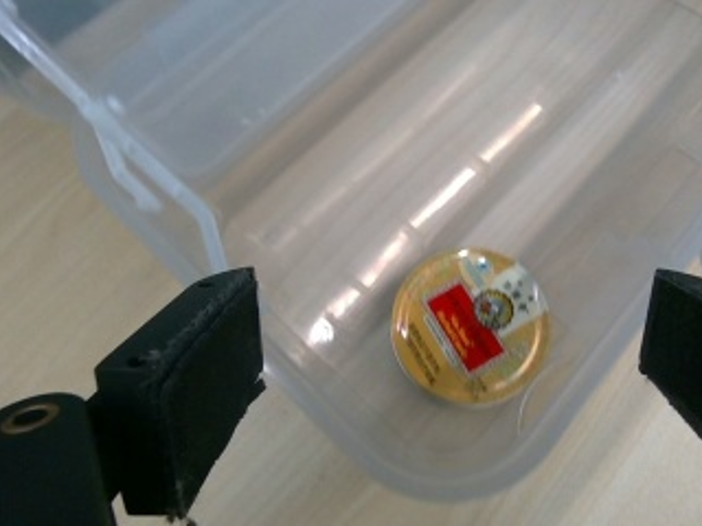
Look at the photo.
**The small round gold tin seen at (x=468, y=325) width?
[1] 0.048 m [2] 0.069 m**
2

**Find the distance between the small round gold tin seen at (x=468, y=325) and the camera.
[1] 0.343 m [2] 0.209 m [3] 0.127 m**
2

